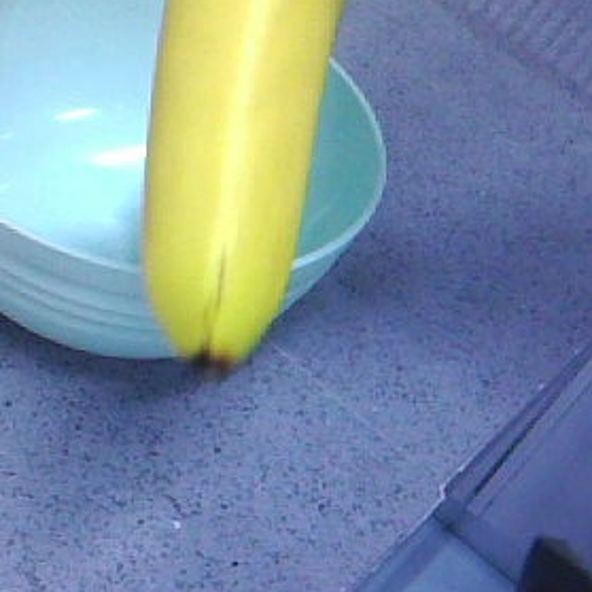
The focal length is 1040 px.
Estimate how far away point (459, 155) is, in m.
0.610
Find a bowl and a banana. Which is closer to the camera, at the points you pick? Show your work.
Bowl: pixel (18, 58), depth ≈ 46.4 cm
Banana: pixel (253, 18), depth ≈ 23.4 cm
Compare the depths: 23.4 < 46.4
Answer: banana
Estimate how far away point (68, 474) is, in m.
0.406
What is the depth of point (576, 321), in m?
0.539
